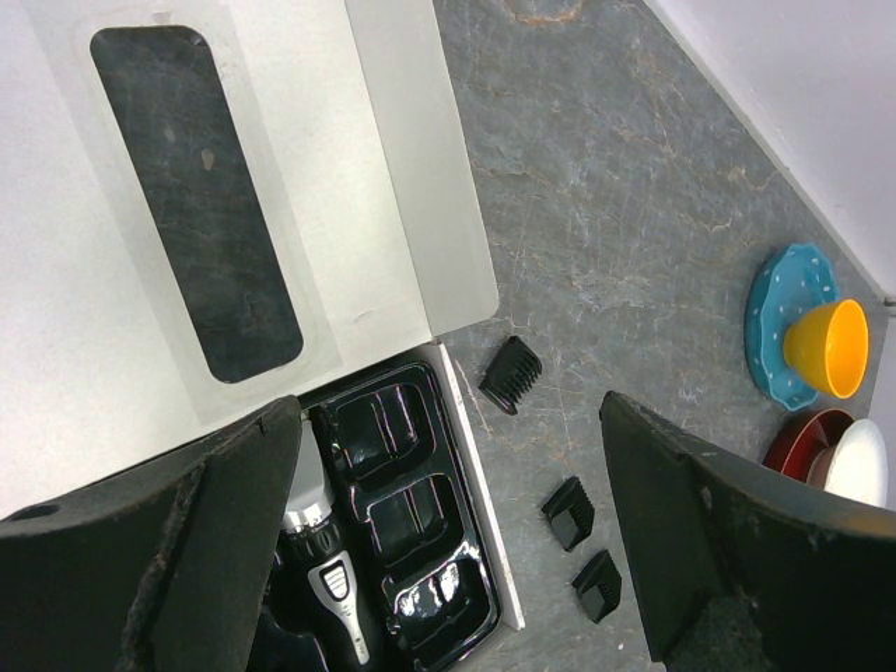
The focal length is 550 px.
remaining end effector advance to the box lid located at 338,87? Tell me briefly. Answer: 18.7 cm more.
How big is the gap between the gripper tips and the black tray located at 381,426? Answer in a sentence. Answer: I estimate 16.5 cm.
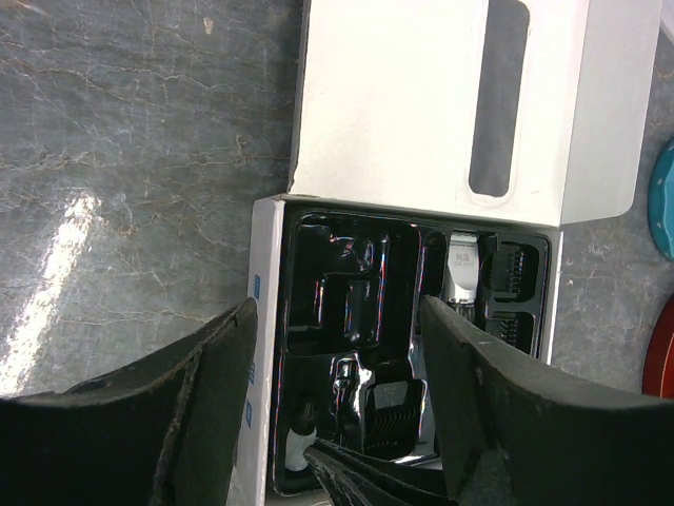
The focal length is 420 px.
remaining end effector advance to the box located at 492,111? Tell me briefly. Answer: 20.7 cm more.
